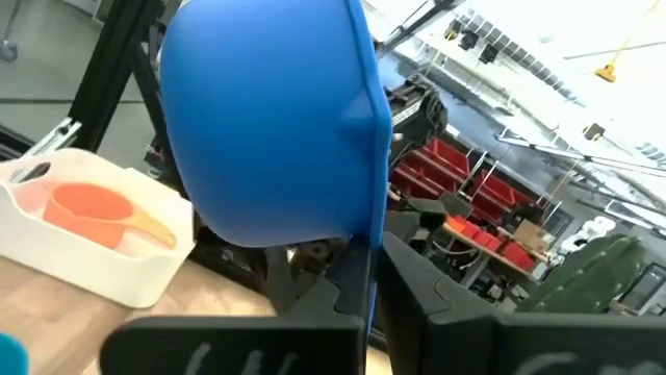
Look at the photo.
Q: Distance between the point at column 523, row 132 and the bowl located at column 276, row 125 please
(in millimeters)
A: 4880 mm
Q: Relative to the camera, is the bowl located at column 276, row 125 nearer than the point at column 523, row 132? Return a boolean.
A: true
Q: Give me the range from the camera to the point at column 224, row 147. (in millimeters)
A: 89 mm
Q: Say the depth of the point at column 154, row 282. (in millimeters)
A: 347 mm
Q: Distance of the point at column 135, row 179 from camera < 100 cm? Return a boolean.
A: true
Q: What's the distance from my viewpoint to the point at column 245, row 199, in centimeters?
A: 10 cm
